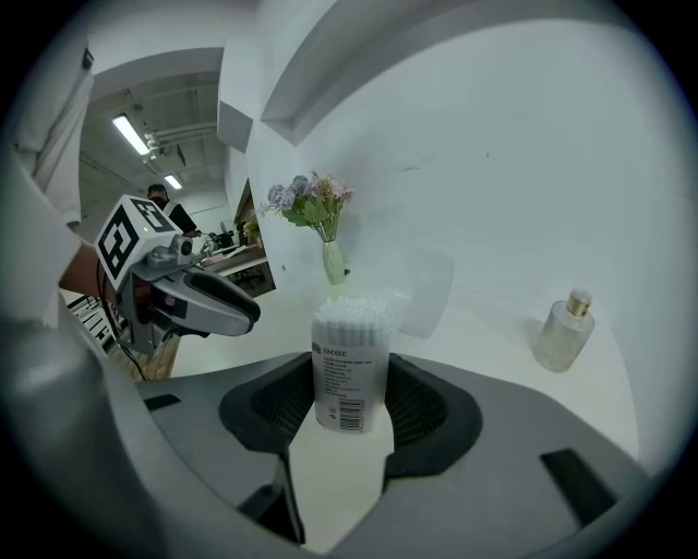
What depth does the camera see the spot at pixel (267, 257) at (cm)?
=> 112 cm or so.
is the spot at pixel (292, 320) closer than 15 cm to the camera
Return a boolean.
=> False
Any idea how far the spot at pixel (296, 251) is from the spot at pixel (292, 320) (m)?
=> Roughly 0.55 m.
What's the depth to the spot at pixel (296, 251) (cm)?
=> Estimated at 83 cm.
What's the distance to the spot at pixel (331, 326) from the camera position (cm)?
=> Roughly 8 cm from the viewpoint.
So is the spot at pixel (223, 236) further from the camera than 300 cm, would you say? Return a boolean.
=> True
